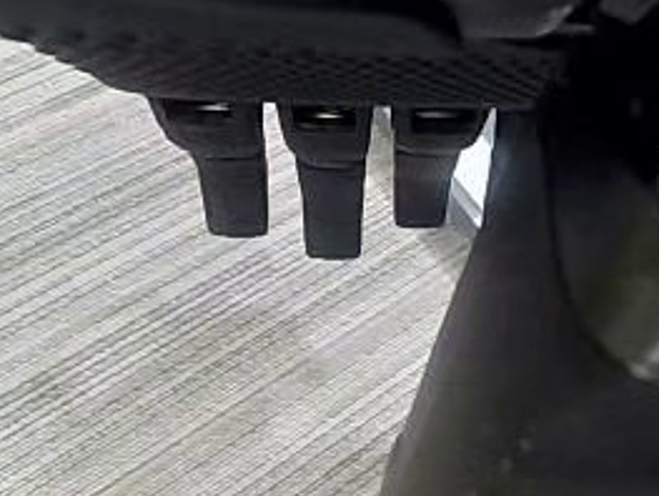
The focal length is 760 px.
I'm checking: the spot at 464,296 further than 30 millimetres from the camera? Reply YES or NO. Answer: YES.
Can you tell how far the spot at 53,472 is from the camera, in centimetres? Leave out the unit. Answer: 54.2
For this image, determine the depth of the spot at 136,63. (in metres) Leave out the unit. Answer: 0.078
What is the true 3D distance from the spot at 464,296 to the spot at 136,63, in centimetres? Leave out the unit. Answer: 4.0
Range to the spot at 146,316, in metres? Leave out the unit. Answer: 0.589
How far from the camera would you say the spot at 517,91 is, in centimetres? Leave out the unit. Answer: 7.4
